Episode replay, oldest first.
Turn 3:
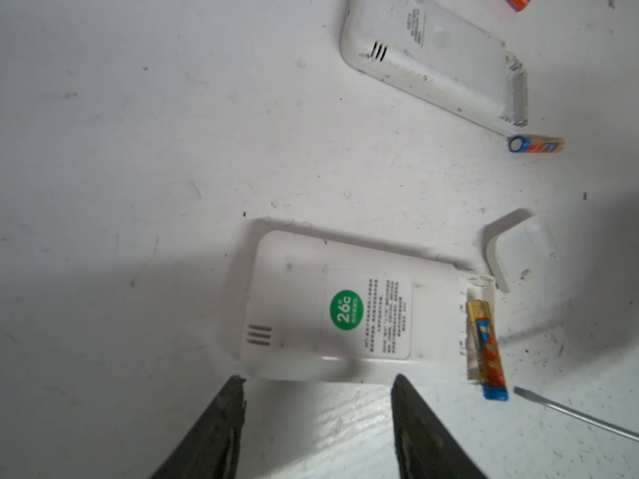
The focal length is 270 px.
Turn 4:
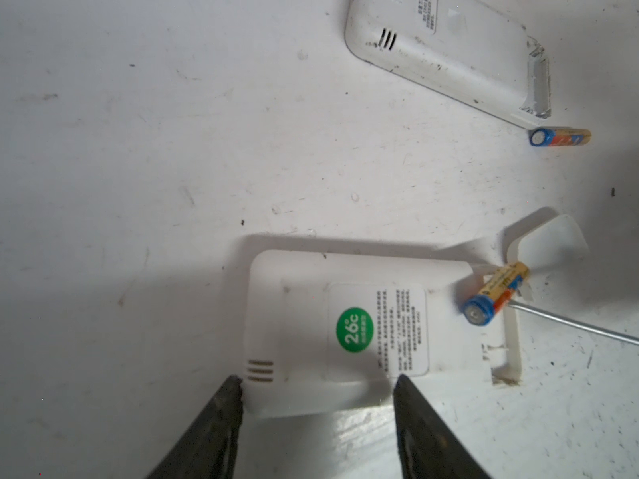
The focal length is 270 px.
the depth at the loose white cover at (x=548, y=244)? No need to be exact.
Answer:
Around 6 in.
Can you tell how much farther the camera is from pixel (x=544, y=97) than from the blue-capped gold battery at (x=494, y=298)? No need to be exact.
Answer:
The gap is 2 in.
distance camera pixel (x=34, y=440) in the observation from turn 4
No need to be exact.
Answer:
Close to 3 in.
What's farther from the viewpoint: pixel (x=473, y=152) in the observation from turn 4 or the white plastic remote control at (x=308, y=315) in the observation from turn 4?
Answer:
Looks like pixel (x=473, y=152) in the observation from turn 4.
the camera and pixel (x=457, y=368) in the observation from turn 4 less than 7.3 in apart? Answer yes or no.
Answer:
Yes.
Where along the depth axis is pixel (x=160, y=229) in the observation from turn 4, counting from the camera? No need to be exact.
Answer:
4 in or so.
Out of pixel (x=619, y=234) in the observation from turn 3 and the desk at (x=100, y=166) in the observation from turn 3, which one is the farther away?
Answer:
Pixel (x=619, y=234) in the observation from turn 3 is more distant.
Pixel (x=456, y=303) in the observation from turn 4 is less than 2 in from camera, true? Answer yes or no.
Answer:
No.
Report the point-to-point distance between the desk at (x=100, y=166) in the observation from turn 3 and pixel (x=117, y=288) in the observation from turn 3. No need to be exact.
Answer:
Around 2 in.
